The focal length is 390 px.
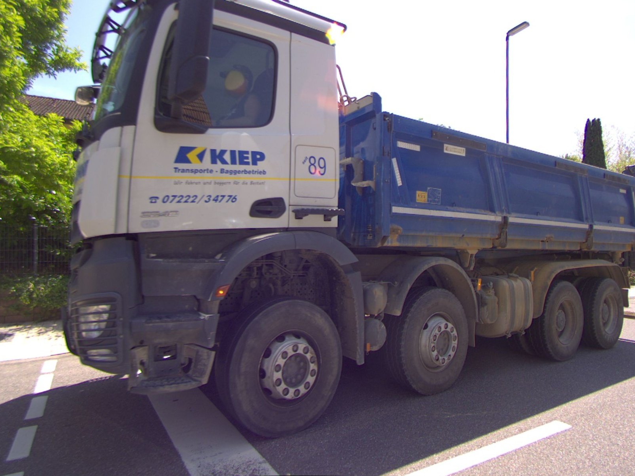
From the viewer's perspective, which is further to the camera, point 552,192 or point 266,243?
point 552,192

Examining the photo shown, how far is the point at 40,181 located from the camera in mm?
6298

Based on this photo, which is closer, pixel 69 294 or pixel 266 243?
pixel 266 243

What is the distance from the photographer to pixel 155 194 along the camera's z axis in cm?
295

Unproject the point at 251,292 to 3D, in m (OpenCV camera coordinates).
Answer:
(-0.52, 0.40, 3.00)

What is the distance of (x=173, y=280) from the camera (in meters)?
2.70

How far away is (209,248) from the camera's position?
9.27ft

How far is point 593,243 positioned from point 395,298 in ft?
13.8

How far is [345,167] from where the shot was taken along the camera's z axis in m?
3.48

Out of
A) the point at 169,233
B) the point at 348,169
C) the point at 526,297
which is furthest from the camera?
the point at 526,297

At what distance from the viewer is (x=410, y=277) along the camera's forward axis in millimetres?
4259

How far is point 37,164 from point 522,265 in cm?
769

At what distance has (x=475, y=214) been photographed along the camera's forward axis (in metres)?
4.37

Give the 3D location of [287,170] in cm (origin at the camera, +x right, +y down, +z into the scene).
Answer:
(-24, -52, 311)

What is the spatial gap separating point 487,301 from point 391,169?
79.3 inches

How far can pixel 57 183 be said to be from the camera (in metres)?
7.24

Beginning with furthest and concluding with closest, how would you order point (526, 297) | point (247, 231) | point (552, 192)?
point (552, 192), point (526, 297), point (247, 231)

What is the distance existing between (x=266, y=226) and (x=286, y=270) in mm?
366

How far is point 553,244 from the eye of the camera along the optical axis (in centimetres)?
549

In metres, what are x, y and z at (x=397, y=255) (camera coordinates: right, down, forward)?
(0.95, 0.20, 4.71)

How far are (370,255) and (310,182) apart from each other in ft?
2.76

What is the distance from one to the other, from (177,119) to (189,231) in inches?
32.6
